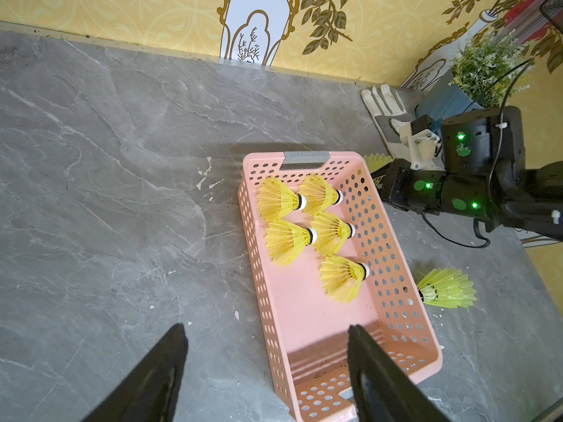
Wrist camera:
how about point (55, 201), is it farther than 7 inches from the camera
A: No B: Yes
B
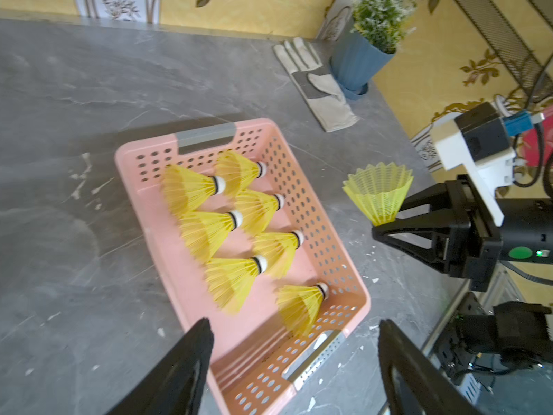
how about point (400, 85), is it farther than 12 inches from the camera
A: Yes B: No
A
